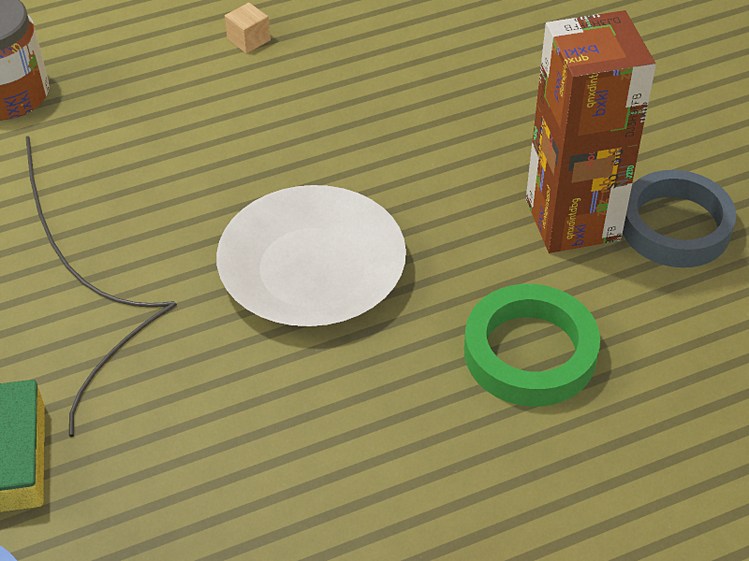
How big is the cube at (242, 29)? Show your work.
True size ≈ 5.0 cm
Edge pixels: (227, 38), (268, 16)
Apparent size = √((268 - 227)² + (38 - 16)²) = 47 px
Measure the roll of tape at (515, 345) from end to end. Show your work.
True size ≈ 11.0 cm
Edge pixels: (464, 345), (599, 345)
Apparent size = 599 - 464 = 135 px
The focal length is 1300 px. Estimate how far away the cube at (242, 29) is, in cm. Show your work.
Depth = focal length · true size / apparent size = 1300 · 5.0 / 47 = 138.3 cm
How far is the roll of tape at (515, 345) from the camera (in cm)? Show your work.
Depth = focal length · true size / apparent size = 1300 · 11.0 / 135 = 105.9 cm
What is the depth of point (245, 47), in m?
1.34
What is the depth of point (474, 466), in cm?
101.9
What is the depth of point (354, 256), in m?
1.16
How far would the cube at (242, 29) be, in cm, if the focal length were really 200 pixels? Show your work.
Depth = focal length · true size / apparent size = 200 · 5.0 / 47 = 21.3 cm
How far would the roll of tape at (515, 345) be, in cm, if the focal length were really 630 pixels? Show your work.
Depth = focal length · true size / apparent size = 630 · 11.0 / 135 = 51.3 cm
